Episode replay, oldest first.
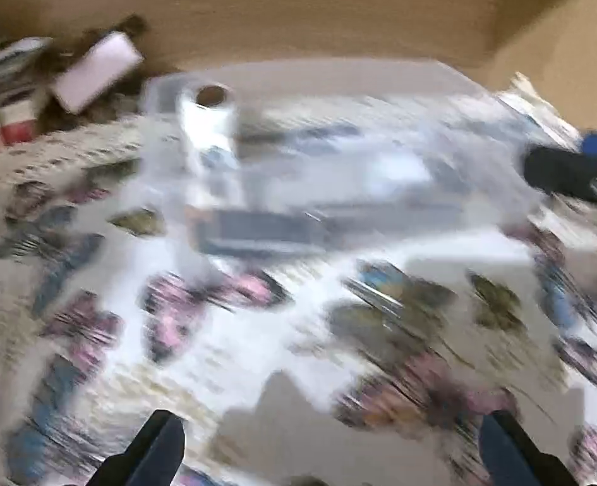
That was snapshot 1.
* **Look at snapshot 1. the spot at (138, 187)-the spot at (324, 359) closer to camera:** The spot at (324, 359)
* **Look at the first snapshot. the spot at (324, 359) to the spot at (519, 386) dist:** 10.4 centimetres
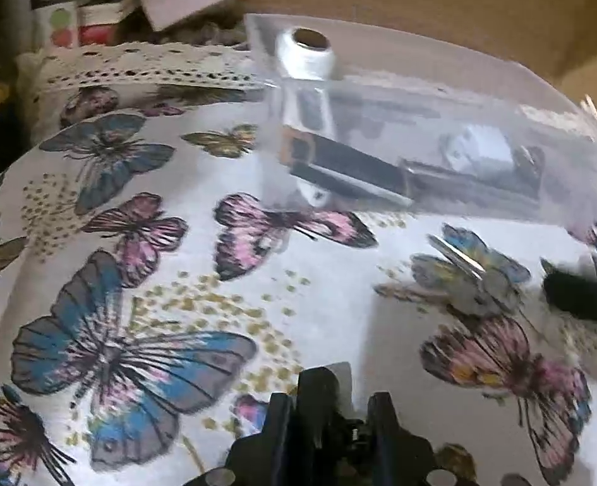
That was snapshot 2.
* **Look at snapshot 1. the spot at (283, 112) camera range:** 35.1 centimetres
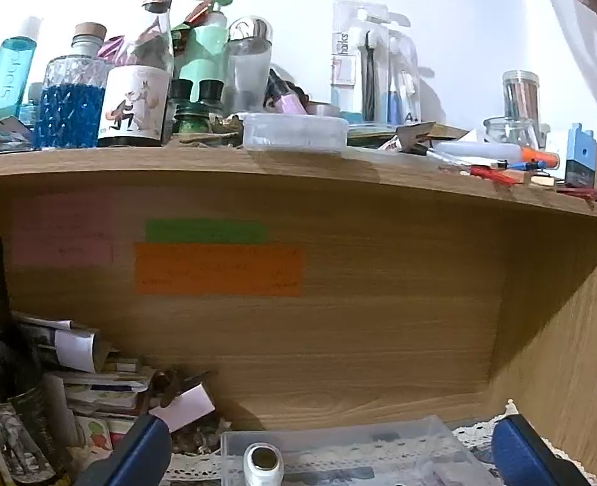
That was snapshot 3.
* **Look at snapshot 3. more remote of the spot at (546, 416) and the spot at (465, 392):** The spot at (465, 392)
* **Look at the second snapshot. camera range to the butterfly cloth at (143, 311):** 14.4 centimetres
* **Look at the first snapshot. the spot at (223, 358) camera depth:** 17.8 centimetres
